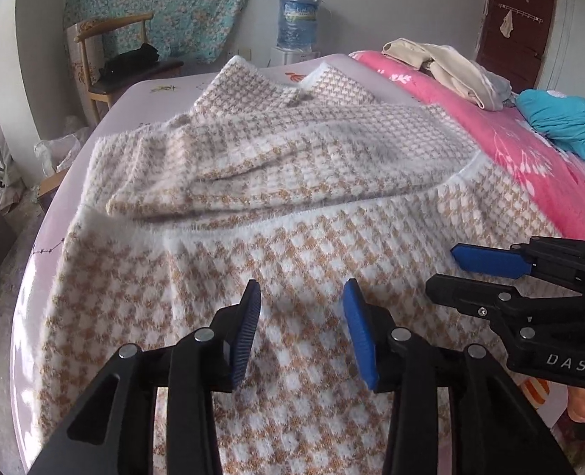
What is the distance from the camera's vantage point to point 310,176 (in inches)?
7.33

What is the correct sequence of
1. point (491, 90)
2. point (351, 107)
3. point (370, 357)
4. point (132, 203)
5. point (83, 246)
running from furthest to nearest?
point (491, 90) > point (351, 107) > point (132, 203) > point (83, 246) > point (370, 357)

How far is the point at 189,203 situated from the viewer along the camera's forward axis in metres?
0.169

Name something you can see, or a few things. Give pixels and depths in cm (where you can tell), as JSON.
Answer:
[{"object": "large fuzzy tan-and-white houndstooth sweater", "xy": [283, 216], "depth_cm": 17.2}, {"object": "teal garment", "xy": [563, 118]}, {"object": "water jug", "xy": [298, 23]}, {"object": "pink floral blanket", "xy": [525, 156]}, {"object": "pale lilac sheet", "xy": [148, 93], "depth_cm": 40.9}, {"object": "wooden chair", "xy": [108, 27]}]

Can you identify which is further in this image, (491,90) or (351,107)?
(491,90)

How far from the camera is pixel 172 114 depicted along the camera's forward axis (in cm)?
34.3

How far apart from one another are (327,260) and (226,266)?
5.9cm

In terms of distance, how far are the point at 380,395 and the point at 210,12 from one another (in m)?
1.863

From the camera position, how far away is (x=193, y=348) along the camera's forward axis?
0.237ft

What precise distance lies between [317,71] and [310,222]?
0.318 meters

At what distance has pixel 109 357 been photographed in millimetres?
104

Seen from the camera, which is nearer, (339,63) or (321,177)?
(321,177)

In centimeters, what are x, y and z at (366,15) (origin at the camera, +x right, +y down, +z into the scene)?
(54.2, -166.1, 135.9)

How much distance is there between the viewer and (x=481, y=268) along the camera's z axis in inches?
5.51

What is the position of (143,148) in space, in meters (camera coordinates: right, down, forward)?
(-0.143, -0.083, 0.209)

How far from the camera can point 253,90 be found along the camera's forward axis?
0.314 m

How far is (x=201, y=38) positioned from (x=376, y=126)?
1.617 meters

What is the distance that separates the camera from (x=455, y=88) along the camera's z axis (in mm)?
426
